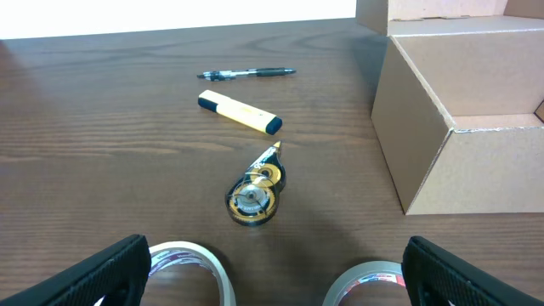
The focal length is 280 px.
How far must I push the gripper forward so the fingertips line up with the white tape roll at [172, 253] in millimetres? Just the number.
83
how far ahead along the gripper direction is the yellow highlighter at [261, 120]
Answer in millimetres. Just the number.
230
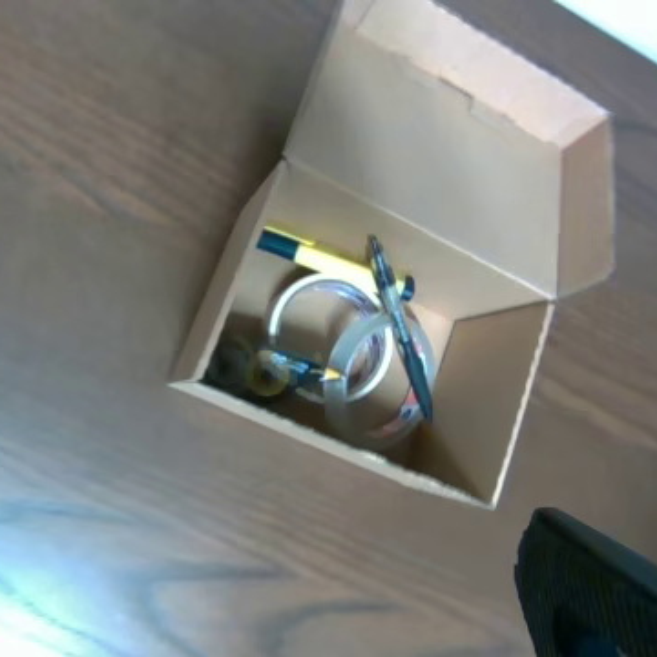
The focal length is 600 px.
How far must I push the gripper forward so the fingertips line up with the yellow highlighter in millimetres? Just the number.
311
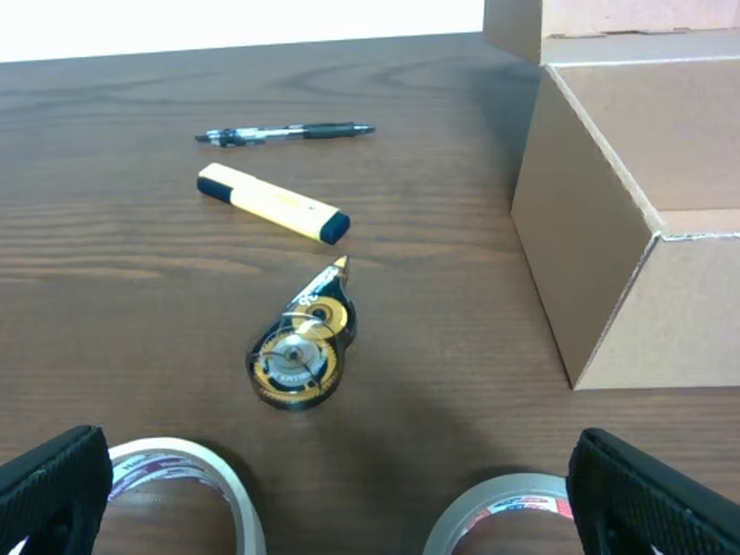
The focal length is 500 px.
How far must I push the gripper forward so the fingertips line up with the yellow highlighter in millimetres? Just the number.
250
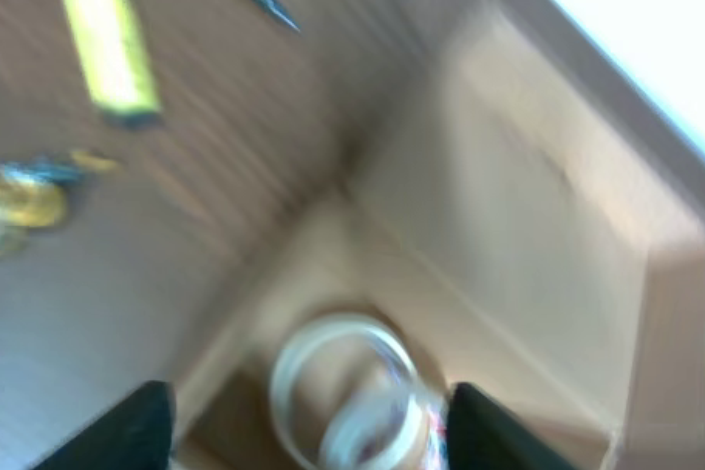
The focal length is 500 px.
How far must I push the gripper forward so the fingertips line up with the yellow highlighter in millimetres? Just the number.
248
